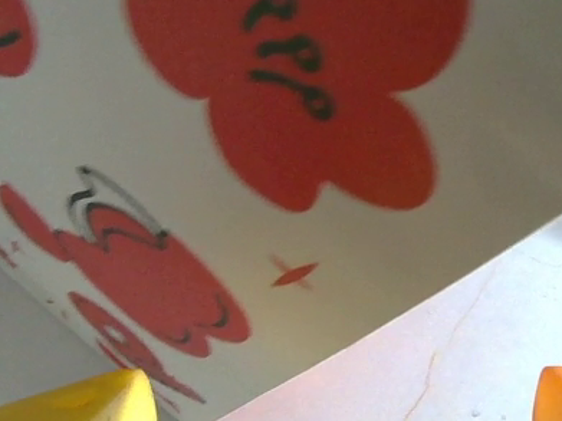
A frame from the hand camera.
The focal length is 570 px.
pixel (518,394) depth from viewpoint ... 270mm
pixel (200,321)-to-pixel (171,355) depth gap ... 34mm
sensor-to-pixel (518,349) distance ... 280mm
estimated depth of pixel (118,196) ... 124mm
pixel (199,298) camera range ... 137mm
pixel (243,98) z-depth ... 80mm
